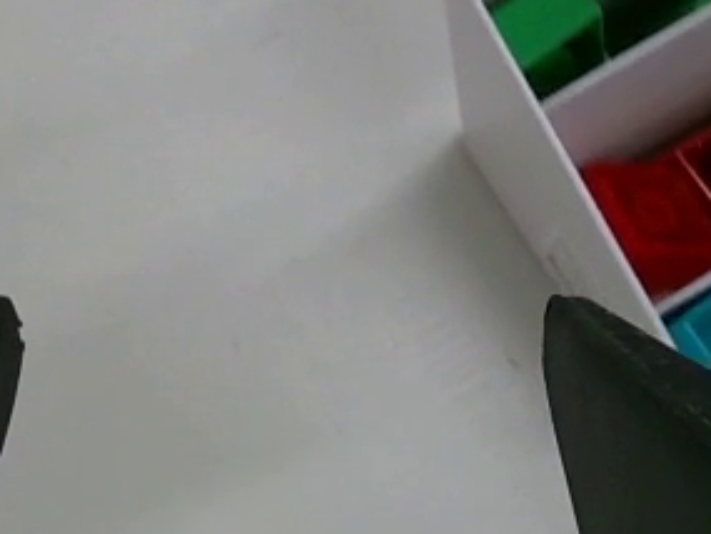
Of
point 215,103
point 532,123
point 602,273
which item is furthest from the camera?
point 215,103

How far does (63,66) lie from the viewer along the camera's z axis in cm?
36.7

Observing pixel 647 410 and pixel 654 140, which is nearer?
pixel 647 410

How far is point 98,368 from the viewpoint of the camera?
1.100ft

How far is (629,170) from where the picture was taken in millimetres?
282

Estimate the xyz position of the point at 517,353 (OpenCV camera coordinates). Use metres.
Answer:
(0.053, 0.028, 0.323)

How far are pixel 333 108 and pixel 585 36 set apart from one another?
0.385ft

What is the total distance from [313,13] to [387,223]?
0.09 meters

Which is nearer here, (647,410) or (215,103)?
(647,410)

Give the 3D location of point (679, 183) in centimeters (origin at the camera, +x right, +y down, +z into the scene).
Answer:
(9.3, -2.4, 28.4)

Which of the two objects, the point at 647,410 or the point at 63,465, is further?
the point at 63,465

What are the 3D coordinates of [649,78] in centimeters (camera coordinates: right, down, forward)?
(7.3, -4.7, 24.2)

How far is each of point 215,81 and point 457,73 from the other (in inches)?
4.43

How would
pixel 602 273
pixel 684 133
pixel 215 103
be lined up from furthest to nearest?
pixel 215 103, pixel 684 133, pixel 602 273

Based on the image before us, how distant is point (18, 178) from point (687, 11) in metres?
0.24

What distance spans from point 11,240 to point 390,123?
0.473 feet

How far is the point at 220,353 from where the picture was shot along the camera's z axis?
33.3cm

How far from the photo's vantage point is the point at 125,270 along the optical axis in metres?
0.34

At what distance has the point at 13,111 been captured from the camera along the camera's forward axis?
364 mm

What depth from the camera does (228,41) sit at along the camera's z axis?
1.189ft

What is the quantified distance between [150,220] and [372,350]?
9.3cm

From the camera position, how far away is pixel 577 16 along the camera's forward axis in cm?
25.2

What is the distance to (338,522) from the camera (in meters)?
0.32
